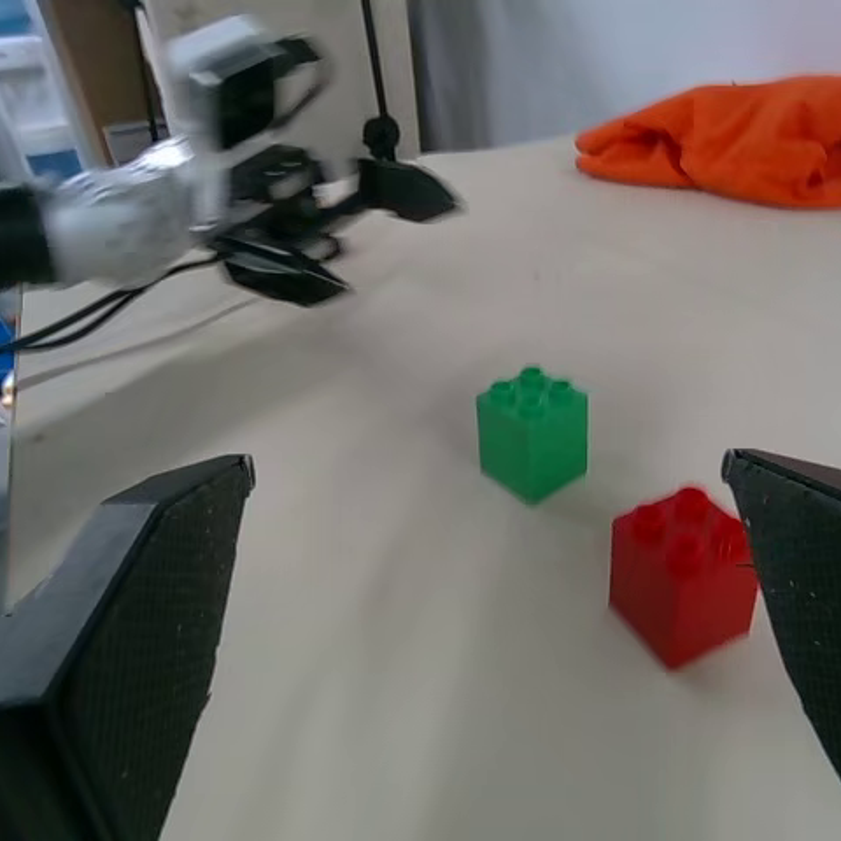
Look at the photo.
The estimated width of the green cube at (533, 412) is 4.3 centimetres.
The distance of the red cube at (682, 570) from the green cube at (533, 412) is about 8.9 centimetres.
